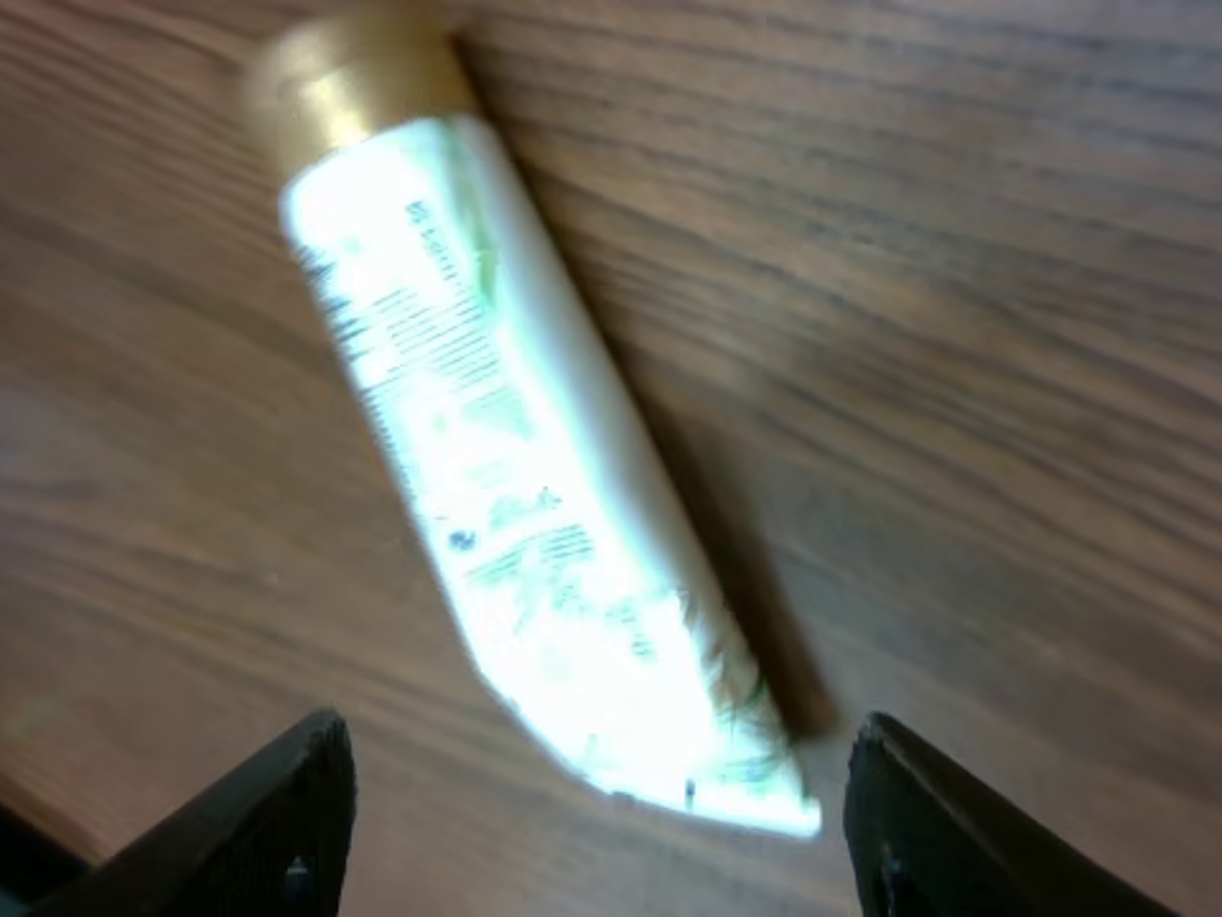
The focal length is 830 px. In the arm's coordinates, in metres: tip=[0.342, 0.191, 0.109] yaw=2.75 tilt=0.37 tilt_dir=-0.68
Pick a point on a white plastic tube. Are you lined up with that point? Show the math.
White plastic tube: at (571, 569)
Going straight down, the gripper lands at: (769, 455)
Error right in the image ~ -0.037 m
Error up in the image ~ -0.020 m
Image right, in the arm's axes = (cos(yaw), sin(yaw)) = (cos(2.75), sin(2.75)) = (-0.924, 0.382)
Image up, in the arm's axes = (-sin(yaw), cos(yaw)) = (-0.382, -0.924)
Move = error right * image right + error up * image up = -0.037 * (-0.924, 0.382) + (-0.020) * (-0.382, -0.924) = (0.042, 0.004) m
Target = tip + move = (0.342, 0.191) + (0.042, 0.004) = (0.384, 0.195) m
Length of the move = sqrt(0.042**2 + 0.004**2) = 0.042 m
Lined up (within 0.02 m)? 0.042 >= 0.02, so no
